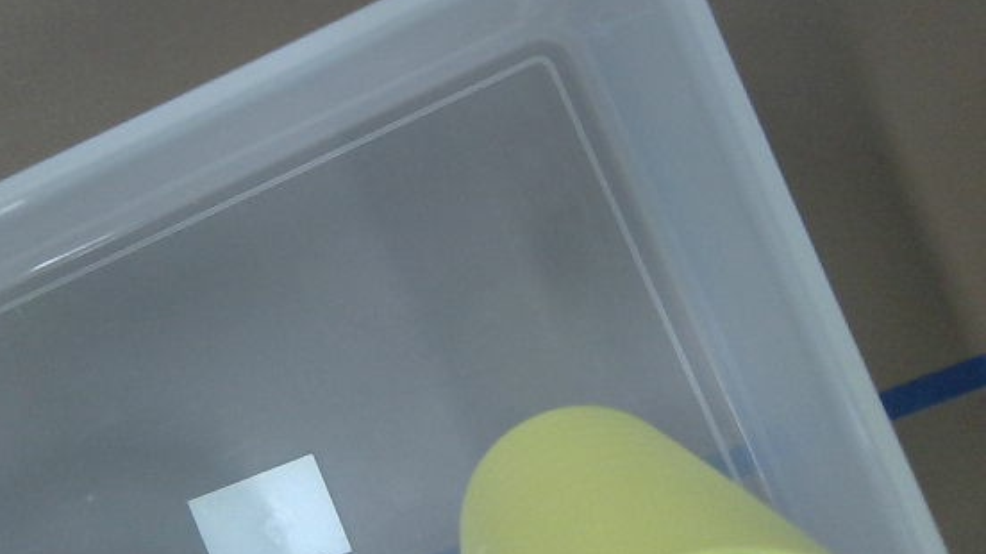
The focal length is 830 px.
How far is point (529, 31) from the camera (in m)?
0.251
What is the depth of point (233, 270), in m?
0.267
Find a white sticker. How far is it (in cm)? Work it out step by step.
Pixel: (268, 524)
Opposite edges: (208, 550), (331, 502)
Size in pixels = sqrt((331 - 208)^2 + (550 - 502)^2) = 132 px
Physical size ≈ 4.4 cm
Depth = focal length * physical size / size in pixels = 830 * 4.4 / 132 = 27.7 cm
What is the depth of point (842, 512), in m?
0.206
